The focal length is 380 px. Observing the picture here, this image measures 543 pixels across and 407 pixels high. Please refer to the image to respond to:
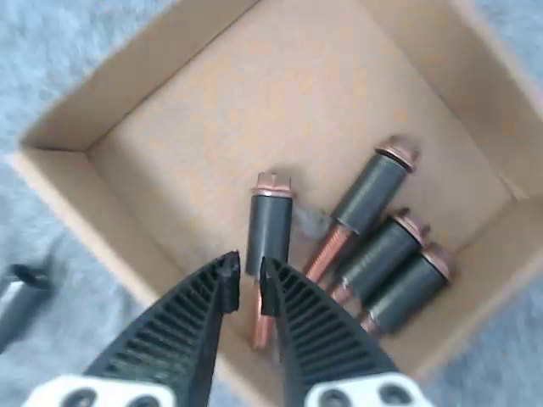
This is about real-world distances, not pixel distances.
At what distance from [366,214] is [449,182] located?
0.175ft

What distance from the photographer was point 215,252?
179 mm

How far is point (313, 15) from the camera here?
194 mm

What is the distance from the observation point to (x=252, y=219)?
0.563ft

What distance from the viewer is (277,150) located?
7.39 inches

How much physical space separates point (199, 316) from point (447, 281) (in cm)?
12.4

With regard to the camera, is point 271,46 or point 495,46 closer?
point 495,46

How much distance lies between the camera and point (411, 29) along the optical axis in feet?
0.606

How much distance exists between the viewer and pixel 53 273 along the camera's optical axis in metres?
0.174

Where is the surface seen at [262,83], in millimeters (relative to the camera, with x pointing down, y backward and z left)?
(-59, -189, 8)

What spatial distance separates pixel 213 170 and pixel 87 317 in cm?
8.7

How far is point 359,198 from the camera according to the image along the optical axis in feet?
0.570

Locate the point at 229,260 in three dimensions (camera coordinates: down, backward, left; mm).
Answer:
(18, -123, 16)

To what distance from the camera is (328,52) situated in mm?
193

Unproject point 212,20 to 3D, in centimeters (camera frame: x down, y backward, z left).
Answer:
(-8.5, -17.9, 3.1)

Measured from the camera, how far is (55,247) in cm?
17.8

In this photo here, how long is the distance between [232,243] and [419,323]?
9.2 centimetres

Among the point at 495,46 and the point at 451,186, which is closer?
the point at 495,46

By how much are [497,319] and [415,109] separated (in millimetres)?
108

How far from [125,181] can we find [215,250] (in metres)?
0.053

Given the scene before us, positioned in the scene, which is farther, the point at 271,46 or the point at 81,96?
the point at 271,46
